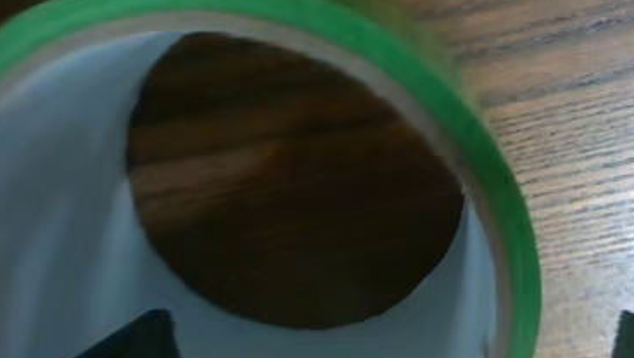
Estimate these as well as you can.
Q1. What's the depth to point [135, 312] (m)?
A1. 0.132 m.

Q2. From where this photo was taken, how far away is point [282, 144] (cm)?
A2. 12.7 cm.

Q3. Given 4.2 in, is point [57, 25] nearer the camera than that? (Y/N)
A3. Y.

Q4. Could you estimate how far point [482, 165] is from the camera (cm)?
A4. 7.0 cm.

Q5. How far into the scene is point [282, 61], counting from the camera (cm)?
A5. 12.0 cm.

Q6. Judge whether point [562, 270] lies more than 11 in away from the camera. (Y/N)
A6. N.

